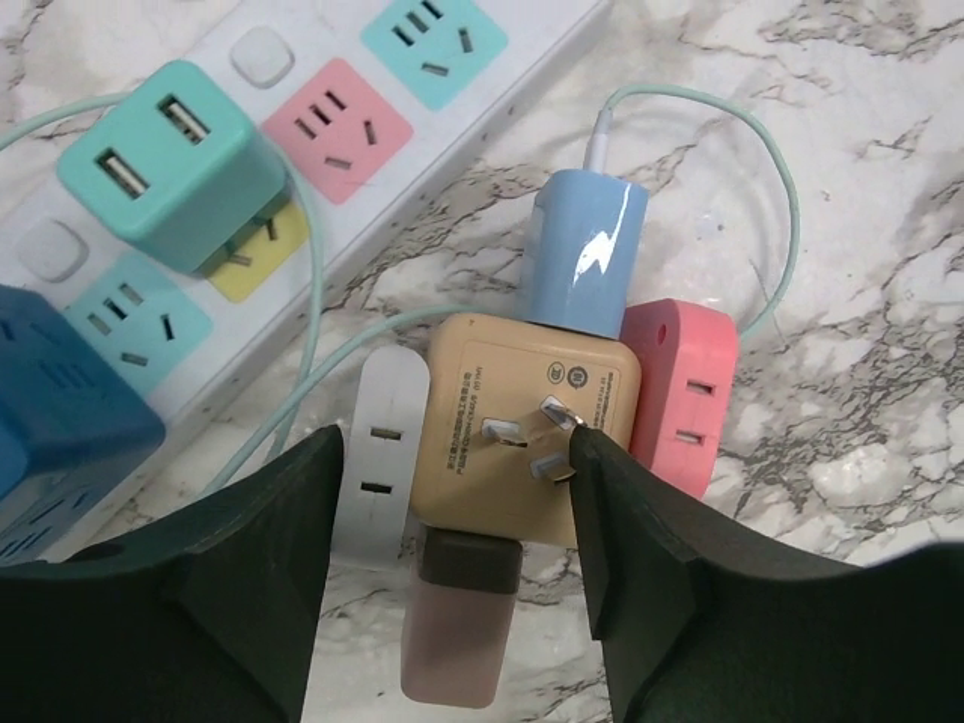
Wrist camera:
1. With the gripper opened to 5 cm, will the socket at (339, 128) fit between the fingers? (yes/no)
Yes.
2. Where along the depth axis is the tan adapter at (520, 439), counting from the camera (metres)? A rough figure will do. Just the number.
0.15
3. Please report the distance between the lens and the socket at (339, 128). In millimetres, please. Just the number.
178
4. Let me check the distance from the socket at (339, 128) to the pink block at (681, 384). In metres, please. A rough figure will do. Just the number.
0.12
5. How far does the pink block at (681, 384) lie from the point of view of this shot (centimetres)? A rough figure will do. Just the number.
15
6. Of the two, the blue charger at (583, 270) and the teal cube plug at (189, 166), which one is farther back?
blue charger
